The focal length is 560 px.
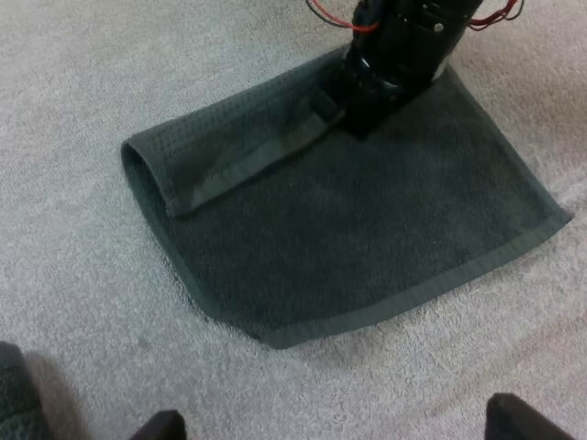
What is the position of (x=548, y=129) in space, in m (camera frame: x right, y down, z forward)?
(0.197, -0.081, 0.453)

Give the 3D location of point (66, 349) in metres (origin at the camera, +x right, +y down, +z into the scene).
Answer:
(-0.152, 0.077, 0.361)

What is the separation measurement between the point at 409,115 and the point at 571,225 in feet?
0.496

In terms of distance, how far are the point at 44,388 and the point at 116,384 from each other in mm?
45

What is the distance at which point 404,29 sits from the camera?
14.34 inches

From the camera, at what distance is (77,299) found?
37.0 centimetres

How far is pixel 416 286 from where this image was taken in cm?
41.2

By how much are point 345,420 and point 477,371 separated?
3.85 inches

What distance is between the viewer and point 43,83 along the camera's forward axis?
415 millimetres

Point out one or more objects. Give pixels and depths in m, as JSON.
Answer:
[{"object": "towel", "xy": [348, 238], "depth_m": 0.418}]

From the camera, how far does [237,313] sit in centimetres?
39.0

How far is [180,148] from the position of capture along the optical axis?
41.2cm

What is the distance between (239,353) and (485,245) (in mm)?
202

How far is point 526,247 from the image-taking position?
42.8cm

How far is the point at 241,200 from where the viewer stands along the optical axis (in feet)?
1.376
